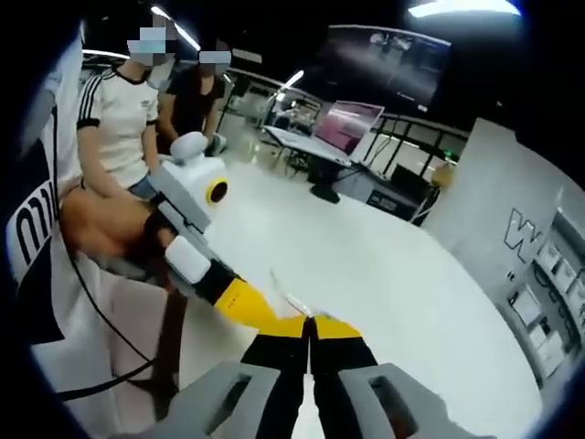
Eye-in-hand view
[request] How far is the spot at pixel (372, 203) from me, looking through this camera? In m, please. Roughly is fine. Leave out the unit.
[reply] 2.35
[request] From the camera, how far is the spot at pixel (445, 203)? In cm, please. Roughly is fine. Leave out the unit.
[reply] 228
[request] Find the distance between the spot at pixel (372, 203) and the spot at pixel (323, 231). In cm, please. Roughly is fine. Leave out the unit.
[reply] 212
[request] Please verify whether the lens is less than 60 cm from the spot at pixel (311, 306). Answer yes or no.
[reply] yes
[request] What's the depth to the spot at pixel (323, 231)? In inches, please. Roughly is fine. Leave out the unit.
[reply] 17
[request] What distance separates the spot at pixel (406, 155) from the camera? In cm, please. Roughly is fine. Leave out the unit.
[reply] 370
